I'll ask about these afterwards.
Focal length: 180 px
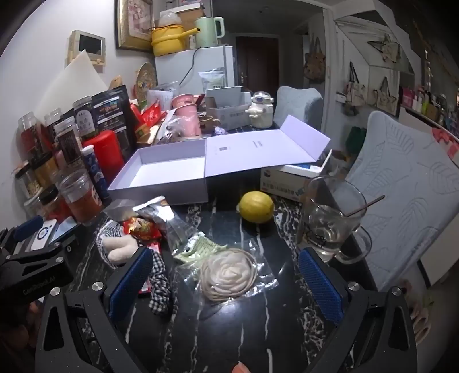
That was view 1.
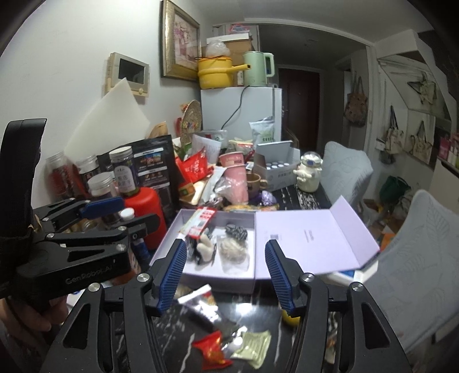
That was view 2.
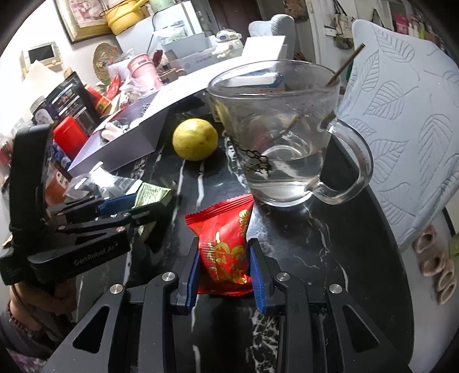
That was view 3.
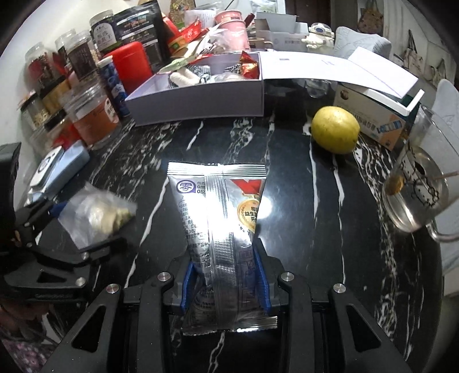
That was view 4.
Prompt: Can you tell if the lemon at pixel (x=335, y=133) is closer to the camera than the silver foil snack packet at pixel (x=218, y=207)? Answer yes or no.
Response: No.

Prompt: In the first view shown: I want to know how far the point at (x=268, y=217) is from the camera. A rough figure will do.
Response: 0.28 meters.

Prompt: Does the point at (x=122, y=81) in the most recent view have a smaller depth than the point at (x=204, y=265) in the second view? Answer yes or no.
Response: Yes.

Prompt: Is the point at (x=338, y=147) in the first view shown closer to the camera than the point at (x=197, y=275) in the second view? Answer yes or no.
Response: No.

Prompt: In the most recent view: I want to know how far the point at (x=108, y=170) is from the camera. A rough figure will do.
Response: 0.22 meters.

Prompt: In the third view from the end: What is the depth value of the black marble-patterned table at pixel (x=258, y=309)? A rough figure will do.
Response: 0.30 meters.

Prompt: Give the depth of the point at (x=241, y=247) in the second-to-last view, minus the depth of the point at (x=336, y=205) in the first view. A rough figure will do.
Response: -0.12 meters.

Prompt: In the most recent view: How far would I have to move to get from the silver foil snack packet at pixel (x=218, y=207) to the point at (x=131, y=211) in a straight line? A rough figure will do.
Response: 0.13 meters.

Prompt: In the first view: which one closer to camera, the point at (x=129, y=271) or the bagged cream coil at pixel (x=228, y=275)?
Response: The point at (x=129, y=271).

